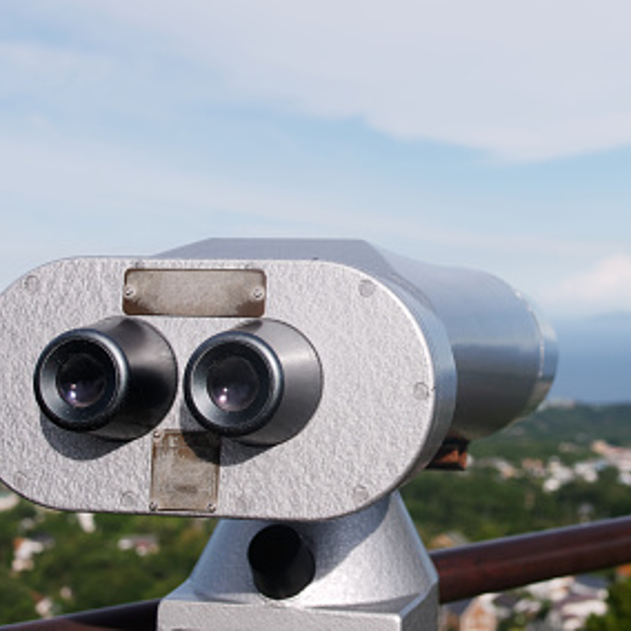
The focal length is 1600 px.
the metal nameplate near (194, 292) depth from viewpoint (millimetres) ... 719
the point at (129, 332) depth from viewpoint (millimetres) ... 703
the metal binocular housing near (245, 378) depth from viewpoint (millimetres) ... 692
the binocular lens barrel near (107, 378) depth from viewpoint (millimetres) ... 685
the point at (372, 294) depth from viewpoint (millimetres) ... 700
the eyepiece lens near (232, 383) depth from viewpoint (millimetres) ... 698
